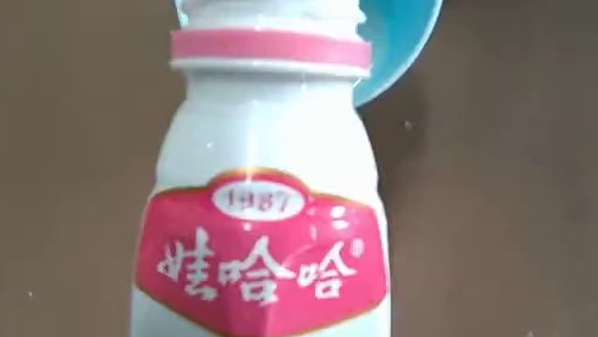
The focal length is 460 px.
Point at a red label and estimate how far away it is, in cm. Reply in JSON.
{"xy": [260, 259], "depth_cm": 7.4}
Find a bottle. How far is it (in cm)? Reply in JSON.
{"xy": [260, 289], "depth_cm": 7.5}
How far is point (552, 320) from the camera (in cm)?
21.7
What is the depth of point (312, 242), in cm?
7.8
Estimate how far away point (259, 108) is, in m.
0.080
